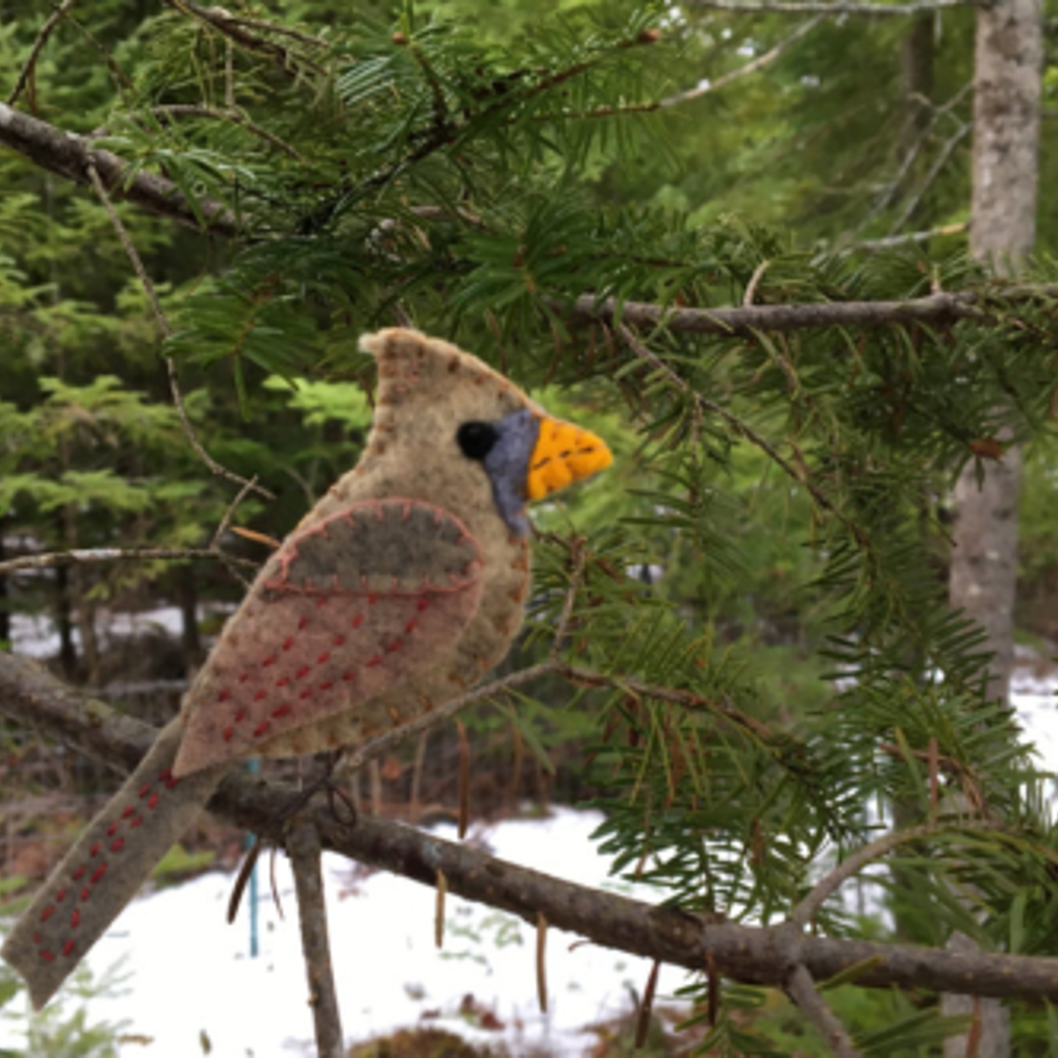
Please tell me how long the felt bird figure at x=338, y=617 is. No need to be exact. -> 13 centimeters
